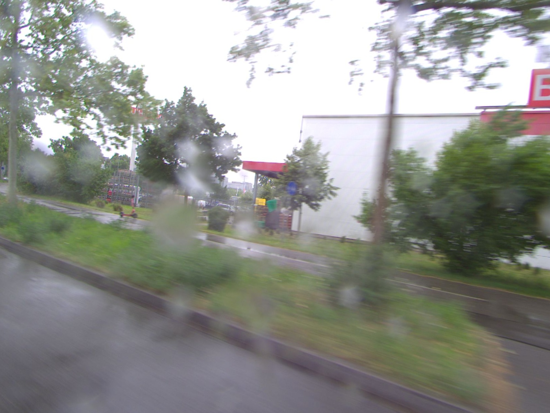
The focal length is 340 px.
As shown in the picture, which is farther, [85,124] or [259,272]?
[85,124]

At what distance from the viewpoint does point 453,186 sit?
10346 millimetres

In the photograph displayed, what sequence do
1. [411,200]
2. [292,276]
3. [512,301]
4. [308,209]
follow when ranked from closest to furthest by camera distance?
[292,276] < [512,301] < [411,200] < [308,209]

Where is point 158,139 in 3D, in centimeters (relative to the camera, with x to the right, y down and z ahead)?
(-900, -494, 2657)

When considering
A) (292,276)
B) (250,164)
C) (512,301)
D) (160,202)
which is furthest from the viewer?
(160,202)

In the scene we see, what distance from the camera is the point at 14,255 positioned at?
7510 millimetres

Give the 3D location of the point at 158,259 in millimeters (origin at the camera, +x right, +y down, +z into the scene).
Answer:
(-1942, 857, 5716)

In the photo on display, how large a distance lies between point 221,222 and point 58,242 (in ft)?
30.9

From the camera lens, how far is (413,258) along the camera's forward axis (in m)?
16.5

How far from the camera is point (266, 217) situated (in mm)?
27248

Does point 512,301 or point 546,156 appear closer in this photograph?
point 512,301

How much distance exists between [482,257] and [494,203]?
189 cm

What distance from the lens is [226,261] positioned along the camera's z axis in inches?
254

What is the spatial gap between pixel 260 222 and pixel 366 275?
75.1 ft

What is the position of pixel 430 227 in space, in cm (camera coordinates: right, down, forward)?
(531, 70, 1146)

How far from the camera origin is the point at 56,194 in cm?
3051

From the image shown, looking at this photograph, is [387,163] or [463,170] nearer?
[387,163]

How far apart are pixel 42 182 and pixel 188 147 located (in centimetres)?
1374

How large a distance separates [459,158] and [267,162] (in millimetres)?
25873

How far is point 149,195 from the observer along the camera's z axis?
42.1 meters

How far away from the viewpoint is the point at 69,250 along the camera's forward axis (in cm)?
733

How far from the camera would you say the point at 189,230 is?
53.5 feet

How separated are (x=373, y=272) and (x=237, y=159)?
23439 millimetres
